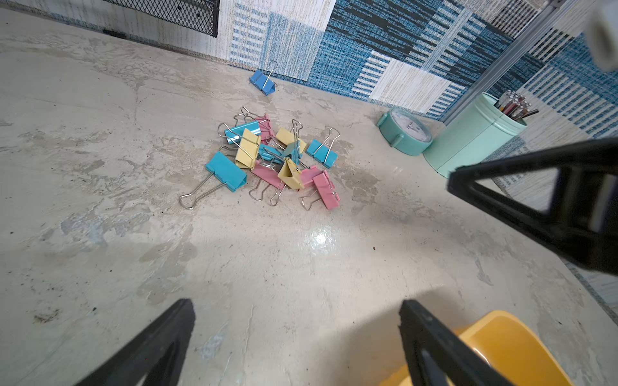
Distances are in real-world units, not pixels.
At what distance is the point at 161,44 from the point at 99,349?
18.38 inches

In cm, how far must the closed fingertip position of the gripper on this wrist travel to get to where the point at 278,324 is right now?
13.9

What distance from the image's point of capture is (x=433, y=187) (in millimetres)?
467

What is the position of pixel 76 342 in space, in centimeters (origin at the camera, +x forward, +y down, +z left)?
(15.7, 10.7, 16.2)

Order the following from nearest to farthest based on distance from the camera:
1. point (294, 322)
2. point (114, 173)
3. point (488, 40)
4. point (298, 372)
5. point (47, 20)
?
point (298, 372) < point (294, 322) < point (114, 173) < point (47, 20) < point (488, 40)

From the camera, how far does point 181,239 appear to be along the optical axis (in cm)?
22.3

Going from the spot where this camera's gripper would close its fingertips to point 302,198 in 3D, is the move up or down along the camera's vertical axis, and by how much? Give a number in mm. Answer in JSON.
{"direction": "up", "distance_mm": 34}

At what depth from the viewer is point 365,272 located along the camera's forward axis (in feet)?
0.916

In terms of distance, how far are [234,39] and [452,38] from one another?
1.811ft

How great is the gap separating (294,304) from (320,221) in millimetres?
108

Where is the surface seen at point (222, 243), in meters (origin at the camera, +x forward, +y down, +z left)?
(0.237, 0.057, 0.083)

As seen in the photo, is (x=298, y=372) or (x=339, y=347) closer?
(x=298, y=372)

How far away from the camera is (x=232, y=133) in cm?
31.1

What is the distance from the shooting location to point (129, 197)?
0.751 feet

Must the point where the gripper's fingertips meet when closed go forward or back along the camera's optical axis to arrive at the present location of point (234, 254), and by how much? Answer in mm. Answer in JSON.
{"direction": "forward", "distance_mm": 138}

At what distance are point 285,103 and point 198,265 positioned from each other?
337 mm

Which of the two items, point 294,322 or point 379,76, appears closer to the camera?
point 294,322

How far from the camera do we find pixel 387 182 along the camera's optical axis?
1.354ft

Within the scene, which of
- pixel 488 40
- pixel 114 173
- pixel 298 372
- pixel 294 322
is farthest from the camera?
pixel 488 40

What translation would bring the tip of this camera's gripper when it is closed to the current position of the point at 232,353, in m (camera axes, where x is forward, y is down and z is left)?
(0.090, 0.084, 0.057)

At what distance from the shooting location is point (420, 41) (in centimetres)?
54.8

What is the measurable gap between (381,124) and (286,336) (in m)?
0.472

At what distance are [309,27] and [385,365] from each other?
0.555 metres

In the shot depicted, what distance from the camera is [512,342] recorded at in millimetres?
246

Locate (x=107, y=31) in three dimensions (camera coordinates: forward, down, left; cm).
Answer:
(38.1, -25.8, 33.7)

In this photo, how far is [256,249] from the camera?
0.806 feet

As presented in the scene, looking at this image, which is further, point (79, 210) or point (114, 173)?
point (114, 173)
